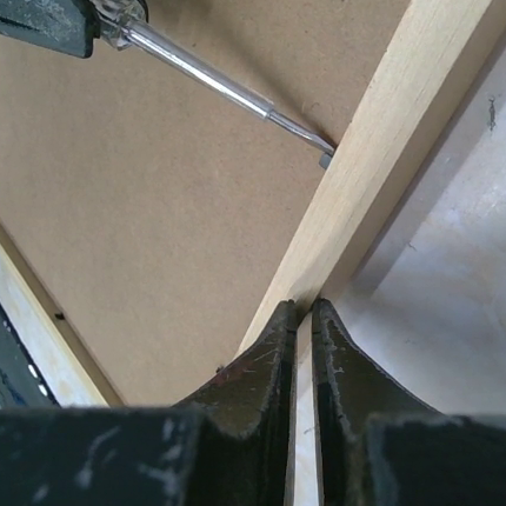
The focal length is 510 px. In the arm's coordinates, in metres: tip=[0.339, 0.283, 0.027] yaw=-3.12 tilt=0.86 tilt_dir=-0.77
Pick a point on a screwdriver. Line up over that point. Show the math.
Screwdriver: pixel (125, 30)
Spot straight below the gripper: (329, 298)
Offset right in the image ≈ -0.044 m
Offset up in the image ≈ 0.077 m
Image right, in the arm's axes = (cos(yaw), sin(yaw)) = (cos(-3.12), sin(-3.12)) = (-1.000, -0.022)
Image up, in the arm's axes = (-sin(yaw), cos(yaw)) = (0.022, -1.000)
Move = offset right × image right + offset up × image up = -0.044 × (-1.000, -0.022) + 0.077 × (0.022, -1.000) = (0.046, -0.076) m
Goal = tip + move = (0.339, 0.283) + (0.046, -0.076) = (0.385, 0.207) m
Distance to move = √(0.046² + (-0.076)²) = 0.089 m
Lined up before the move (within 0.02 m)? 0.089 ≥ 0.02, so no
